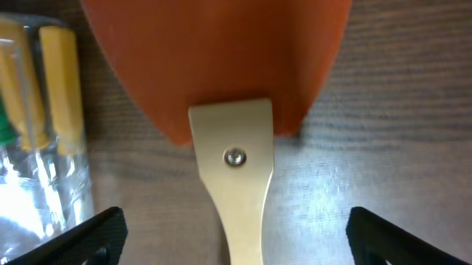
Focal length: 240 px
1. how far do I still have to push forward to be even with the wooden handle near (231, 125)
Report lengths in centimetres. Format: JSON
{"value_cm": 2.0}
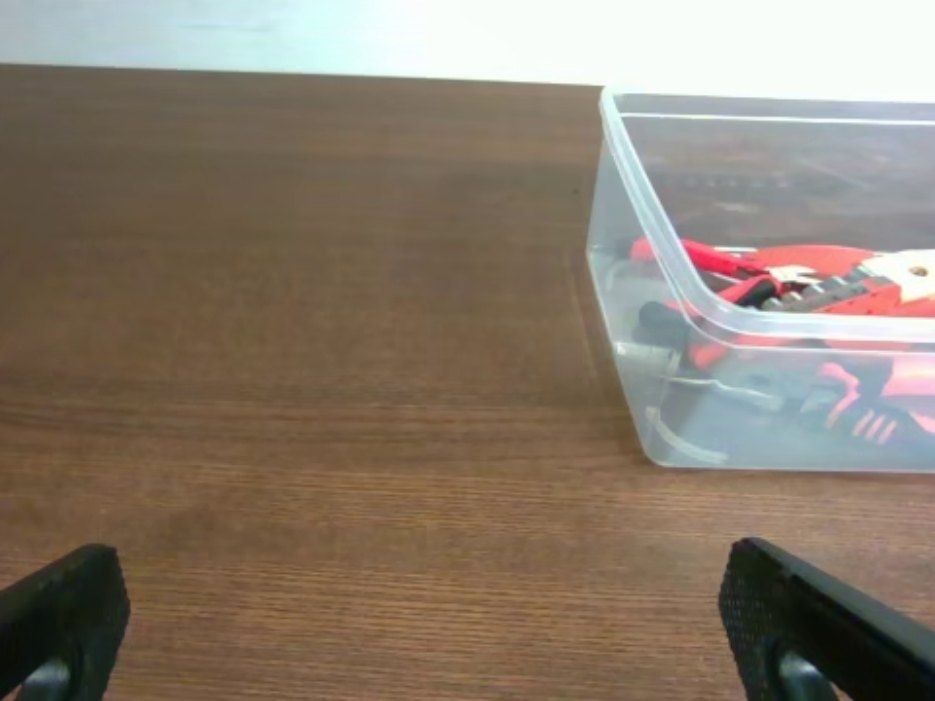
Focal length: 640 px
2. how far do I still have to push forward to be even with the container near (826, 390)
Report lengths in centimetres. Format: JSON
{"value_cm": 12.7}
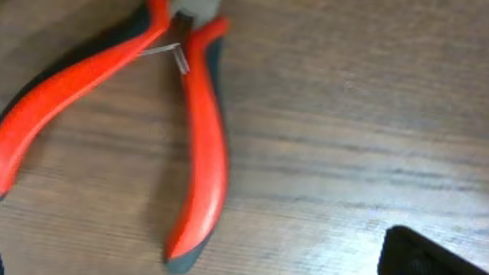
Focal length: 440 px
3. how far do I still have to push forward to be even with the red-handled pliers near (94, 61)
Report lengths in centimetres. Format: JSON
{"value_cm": 4.3}
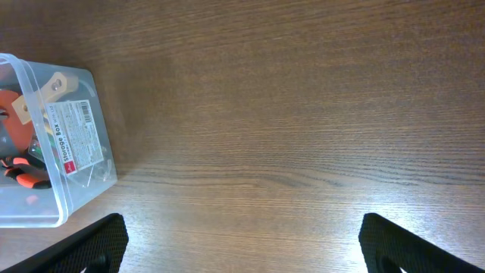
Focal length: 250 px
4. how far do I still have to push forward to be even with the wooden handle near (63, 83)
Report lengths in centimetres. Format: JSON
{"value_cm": 20.2}
